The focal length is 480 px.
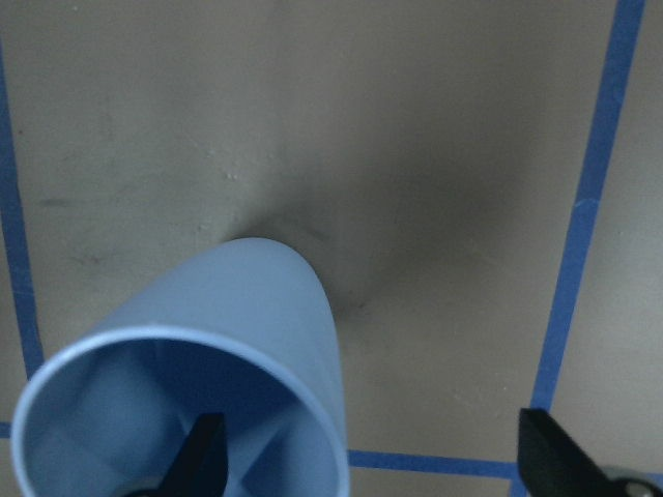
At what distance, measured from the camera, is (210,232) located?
20.0 cm

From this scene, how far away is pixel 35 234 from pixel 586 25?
23.2 cm

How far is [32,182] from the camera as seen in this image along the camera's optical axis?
196 mm

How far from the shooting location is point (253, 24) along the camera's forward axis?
0.572ft

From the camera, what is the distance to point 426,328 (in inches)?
8.28

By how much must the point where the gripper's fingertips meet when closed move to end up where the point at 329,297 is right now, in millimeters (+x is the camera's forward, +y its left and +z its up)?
(48, 14, 37)

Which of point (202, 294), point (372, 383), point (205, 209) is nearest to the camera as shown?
point (202, 294)

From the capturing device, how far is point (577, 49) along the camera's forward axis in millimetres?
173

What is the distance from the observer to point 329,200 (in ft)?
0.635

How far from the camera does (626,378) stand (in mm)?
214

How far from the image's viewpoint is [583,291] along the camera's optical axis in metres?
0.202

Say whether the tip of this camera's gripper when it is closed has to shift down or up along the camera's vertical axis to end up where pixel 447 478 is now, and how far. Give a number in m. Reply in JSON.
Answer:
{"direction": "down", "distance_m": 0.055}

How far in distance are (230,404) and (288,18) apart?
5.74 inches

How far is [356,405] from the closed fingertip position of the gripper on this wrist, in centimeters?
6.6

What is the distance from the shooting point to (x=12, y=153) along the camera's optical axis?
0.631 feet

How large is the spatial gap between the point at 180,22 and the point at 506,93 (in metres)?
0.123

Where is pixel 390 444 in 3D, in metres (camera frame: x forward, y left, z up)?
(0.230, -0.025, -0.096)

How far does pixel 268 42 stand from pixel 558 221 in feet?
0.435

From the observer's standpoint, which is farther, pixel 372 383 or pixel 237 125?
pixel 372 383

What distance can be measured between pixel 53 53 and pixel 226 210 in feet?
0.284

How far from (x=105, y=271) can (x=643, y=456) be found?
264 millimetres

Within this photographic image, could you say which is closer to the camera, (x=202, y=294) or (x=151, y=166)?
(x=202, y=294)

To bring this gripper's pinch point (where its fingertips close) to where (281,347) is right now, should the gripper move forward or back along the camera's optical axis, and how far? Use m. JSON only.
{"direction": "back", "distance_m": 0.053}

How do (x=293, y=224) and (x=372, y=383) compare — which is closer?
(x=293, y=224)

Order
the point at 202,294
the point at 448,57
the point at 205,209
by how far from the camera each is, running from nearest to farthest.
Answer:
the point at 202,294
the point at 448,57
the point at 205,209

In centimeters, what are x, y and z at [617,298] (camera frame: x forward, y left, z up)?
(20.3, -11.9, -2.3)

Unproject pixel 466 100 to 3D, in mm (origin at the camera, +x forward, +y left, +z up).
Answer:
(180, -48, 54)
